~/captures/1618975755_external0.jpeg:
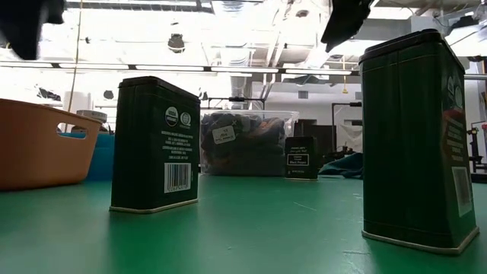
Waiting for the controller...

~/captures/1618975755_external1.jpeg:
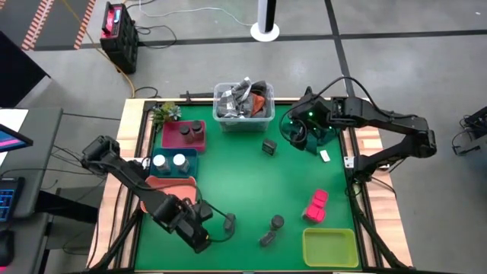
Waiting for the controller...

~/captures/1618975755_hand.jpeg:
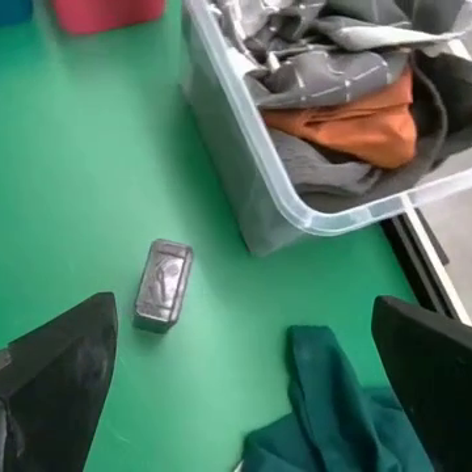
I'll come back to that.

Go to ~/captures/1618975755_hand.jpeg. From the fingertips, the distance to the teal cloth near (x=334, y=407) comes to 28.3cm.
